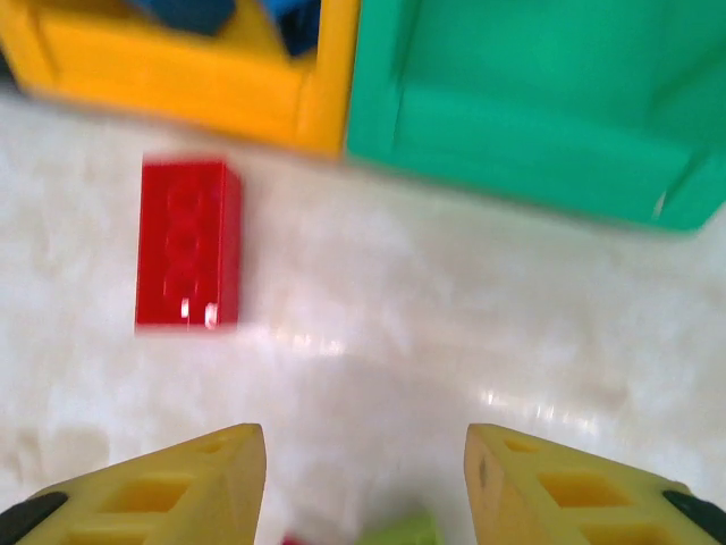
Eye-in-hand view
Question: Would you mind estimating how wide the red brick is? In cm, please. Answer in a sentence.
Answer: From the image, the width of the red brick is estimated at 3.7 centimeters.

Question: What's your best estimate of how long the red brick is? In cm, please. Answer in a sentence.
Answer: The span of the red brick along its longest direction is 6.0 centimeters.

